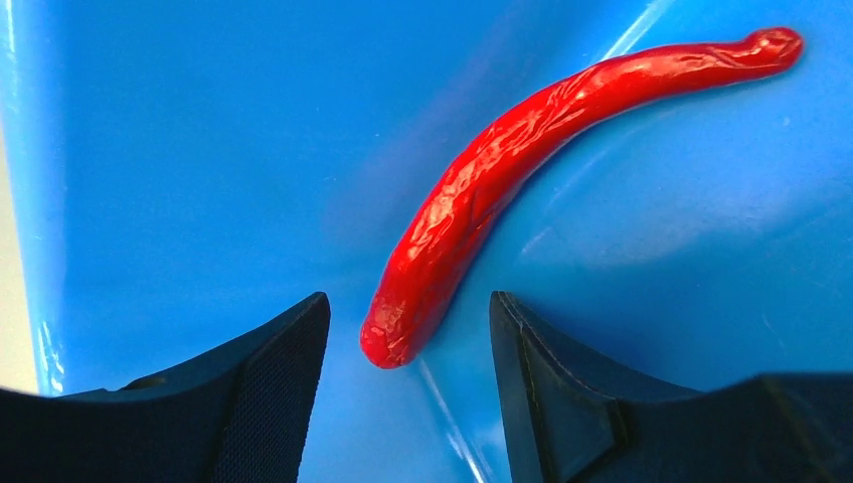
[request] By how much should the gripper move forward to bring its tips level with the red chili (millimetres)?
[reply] 16 mm
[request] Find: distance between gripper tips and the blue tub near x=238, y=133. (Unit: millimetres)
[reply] 75 mm
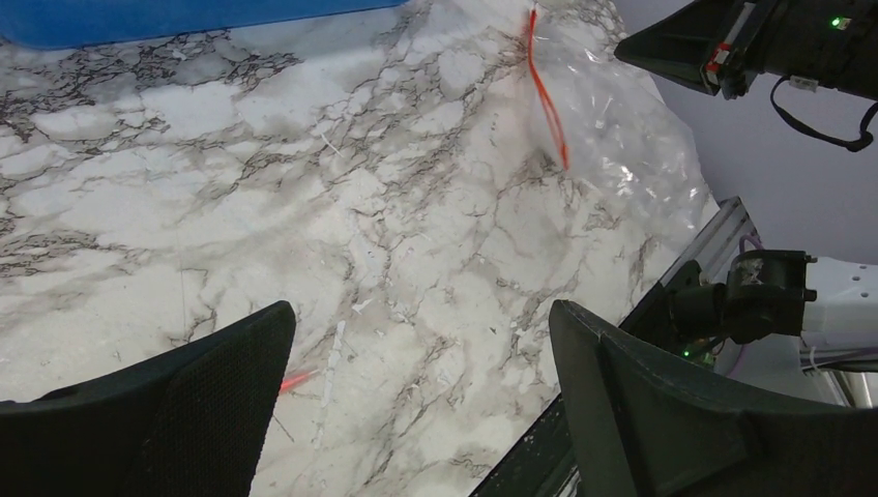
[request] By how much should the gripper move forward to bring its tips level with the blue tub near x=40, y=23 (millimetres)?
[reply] 187 mm
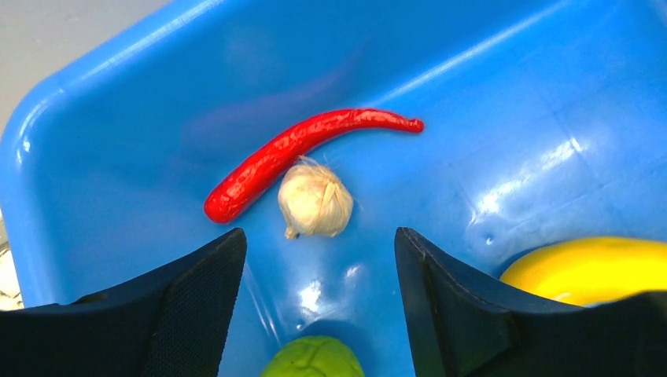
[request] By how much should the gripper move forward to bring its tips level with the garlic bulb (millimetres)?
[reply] 41 mm
